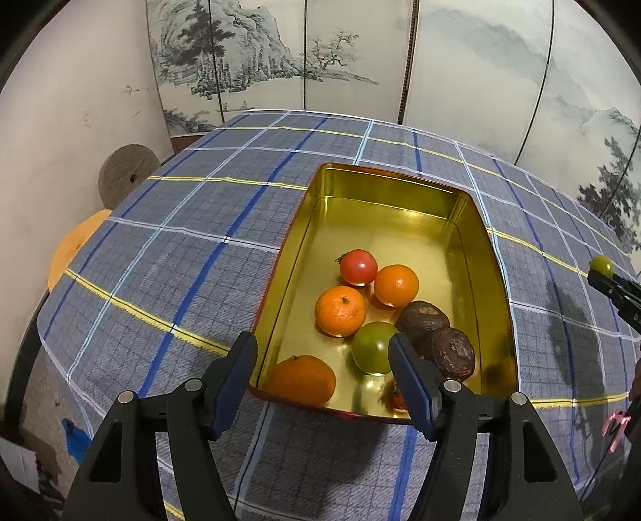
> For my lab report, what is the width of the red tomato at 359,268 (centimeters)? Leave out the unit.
3
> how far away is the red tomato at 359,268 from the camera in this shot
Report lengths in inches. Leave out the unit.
8
